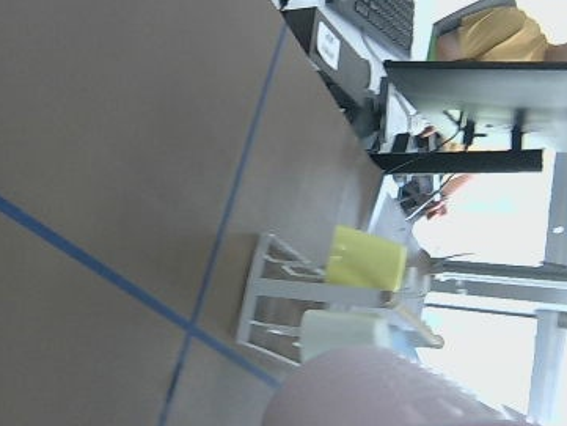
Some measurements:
Where along the depth axis is pixel [170, 326], counting from the camera?
Answer: about 722mm
which of pixel [352, 157] and pixel [388, 321] does the camera see from farther away
Answer: pixel [352, 157]
Camera distance of pixel [104, 143]?
Answer: about 622mm
delta depth pixel [362, 213] vs pixel [258, 290]?
Answer: about 335mm
Estimate the distance from the camera to pixel [346, 52].
Answer: about 1189mm
